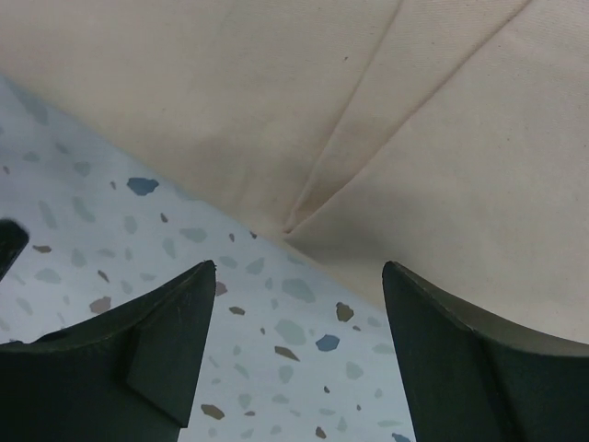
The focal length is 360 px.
Q1. How far apart are the spot at (335, 348) and the spot at (439, 374) in real space, point to point? Tell me briefly.
A1. I get 5.7 inches.

Q2. The spot at (18, 168) vs the spot at (350, 185): how much deeper into the scene is the first? Tell me briefly.
A2. 1.6 inches more distance.

Q3. Work out how far the spot at (439, 374) is from the camera's viewpoint. Tell me briefly.
A3. Estimated at 3.5 inches.

Q4. Depth-wise, how much farther is the spot at (221, 373) than the spot at (191, 175)? Tell me briefly.
A4. by 2.3 inches

